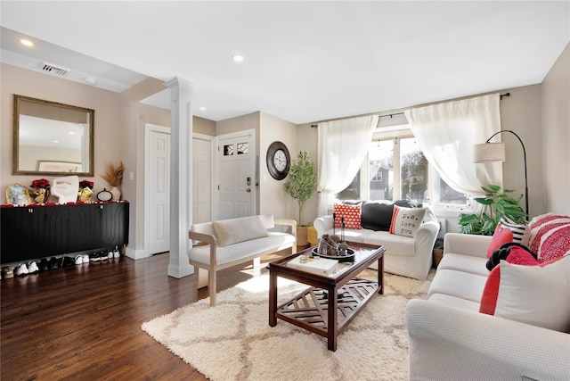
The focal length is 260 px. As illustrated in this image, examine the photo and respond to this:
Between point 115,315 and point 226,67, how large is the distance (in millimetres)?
2563

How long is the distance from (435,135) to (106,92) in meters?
5.15

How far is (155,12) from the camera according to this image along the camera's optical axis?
1.85 meters

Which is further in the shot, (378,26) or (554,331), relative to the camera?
(378,26)

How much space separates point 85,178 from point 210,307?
123 inches

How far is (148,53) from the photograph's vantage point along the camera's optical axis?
2447mm

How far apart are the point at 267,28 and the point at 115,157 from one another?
138 inches

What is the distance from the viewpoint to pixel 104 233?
3.80m

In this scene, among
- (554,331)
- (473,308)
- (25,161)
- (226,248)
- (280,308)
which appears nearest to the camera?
(554,331)

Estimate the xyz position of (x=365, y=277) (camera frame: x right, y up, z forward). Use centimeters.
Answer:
(95, -102, 300)

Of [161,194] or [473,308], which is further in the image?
[161,194]

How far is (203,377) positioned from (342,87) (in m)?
3.23

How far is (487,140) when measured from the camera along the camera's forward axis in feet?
10.8

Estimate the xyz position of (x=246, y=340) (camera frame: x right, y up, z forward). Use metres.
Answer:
(-0.27, -1.05, 1.79)

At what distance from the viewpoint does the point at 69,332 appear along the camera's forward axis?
189 cm

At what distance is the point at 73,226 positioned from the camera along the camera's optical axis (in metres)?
3.52

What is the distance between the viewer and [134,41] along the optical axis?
88.0 inches

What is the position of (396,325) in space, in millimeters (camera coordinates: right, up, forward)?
(867, -1043, 1981)

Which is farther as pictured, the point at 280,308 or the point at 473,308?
the point at 280,308

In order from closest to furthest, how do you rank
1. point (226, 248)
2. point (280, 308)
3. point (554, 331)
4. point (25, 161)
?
point (554, 331) → point (280, 308) → point (226, 248) → point (25, 161)

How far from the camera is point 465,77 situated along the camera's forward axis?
2920mm

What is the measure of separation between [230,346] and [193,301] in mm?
864

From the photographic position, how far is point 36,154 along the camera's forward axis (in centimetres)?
348
